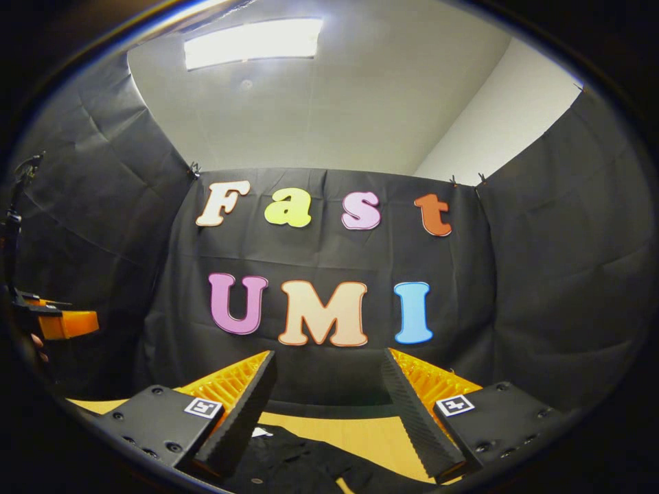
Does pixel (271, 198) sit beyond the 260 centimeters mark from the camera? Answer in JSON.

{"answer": false}

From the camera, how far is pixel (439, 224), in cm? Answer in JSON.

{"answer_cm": 106.6}

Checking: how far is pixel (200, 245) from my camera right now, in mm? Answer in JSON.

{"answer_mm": 1004}

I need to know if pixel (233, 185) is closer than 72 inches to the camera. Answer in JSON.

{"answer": true}

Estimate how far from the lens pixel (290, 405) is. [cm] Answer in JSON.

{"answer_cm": 68.9}

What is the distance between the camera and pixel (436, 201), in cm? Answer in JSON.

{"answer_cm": 114.3}

